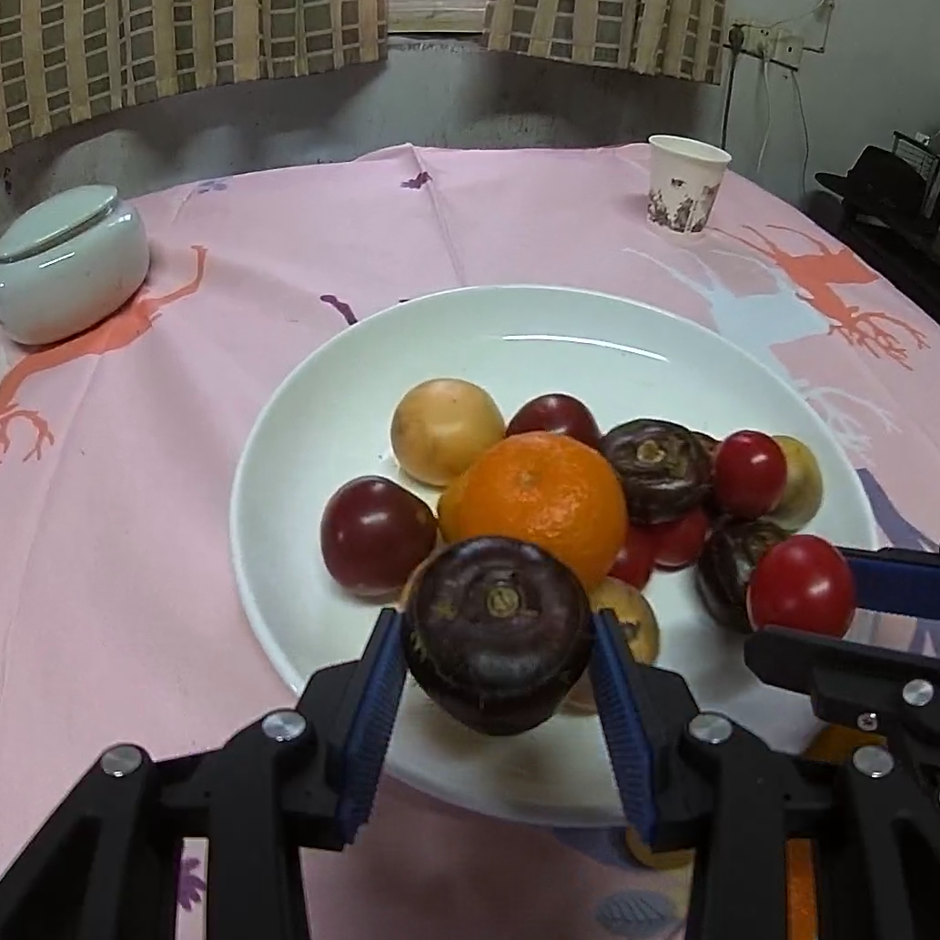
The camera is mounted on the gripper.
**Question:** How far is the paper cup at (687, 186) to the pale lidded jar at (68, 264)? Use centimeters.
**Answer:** 47.1 cm

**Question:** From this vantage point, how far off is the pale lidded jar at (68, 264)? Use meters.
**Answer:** 0.273 m

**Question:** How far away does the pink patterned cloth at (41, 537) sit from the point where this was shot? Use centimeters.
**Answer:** 19.5 cm

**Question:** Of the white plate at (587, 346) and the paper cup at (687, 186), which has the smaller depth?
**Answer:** The white plate

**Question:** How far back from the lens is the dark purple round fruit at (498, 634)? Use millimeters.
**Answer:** 107 mm

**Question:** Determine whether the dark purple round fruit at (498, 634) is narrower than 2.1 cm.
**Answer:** No

